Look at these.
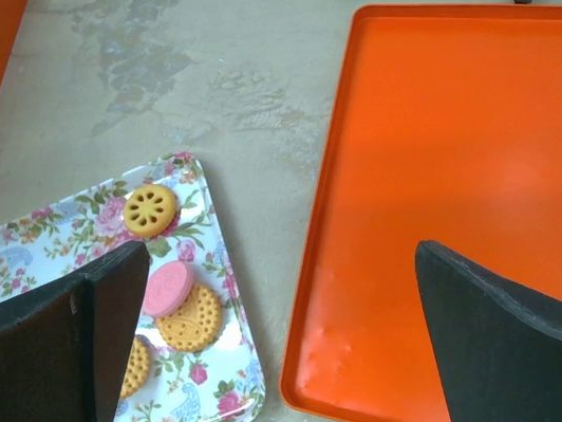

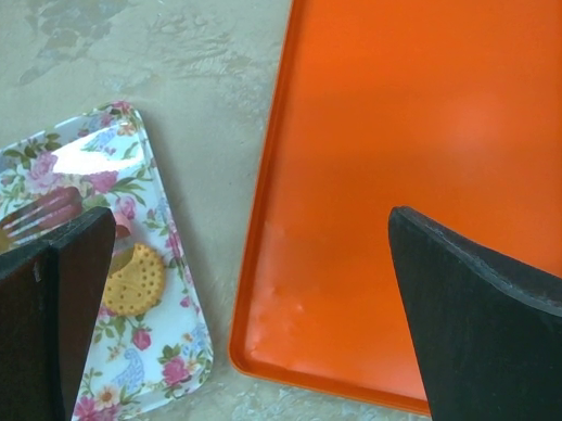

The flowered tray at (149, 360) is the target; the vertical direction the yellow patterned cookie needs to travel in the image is down.
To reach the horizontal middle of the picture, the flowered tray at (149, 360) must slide right.
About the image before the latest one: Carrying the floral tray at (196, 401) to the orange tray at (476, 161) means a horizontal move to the right in the frame.
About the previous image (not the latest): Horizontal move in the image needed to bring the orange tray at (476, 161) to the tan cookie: left.
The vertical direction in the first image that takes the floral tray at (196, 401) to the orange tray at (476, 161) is up.
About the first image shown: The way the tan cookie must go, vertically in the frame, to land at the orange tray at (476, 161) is up.
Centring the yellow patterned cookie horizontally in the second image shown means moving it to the right.
